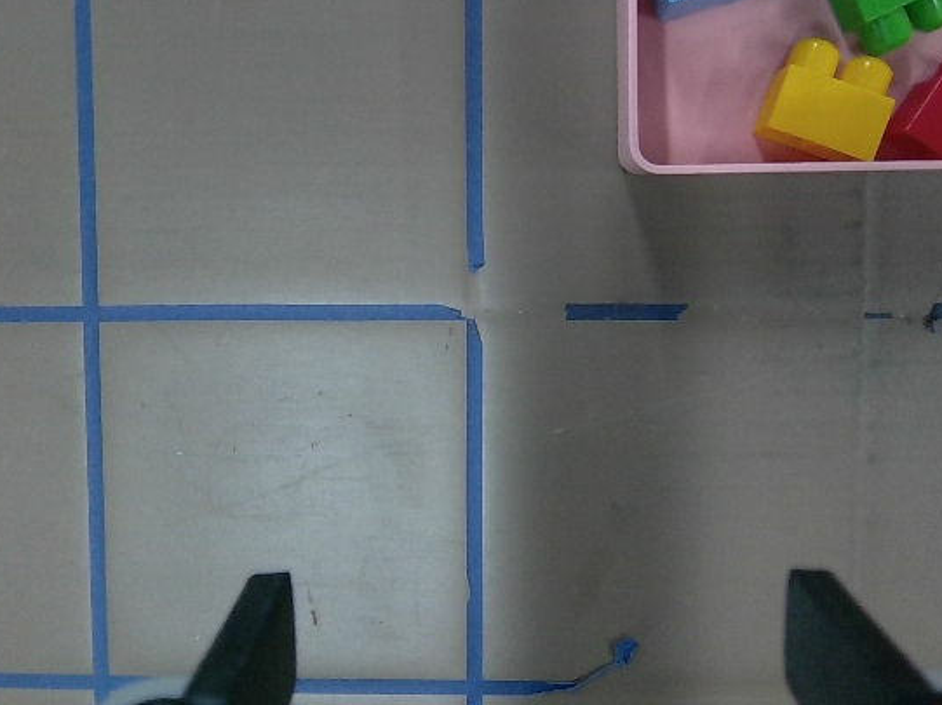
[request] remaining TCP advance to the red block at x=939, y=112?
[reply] 0.31 m
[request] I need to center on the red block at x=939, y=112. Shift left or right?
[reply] right
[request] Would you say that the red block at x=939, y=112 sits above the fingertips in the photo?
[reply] yes
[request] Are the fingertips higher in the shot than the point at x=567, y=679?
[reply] yes
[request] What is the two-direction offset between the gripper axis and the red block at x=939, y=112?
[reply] right 0.24 m, up 0.12 m
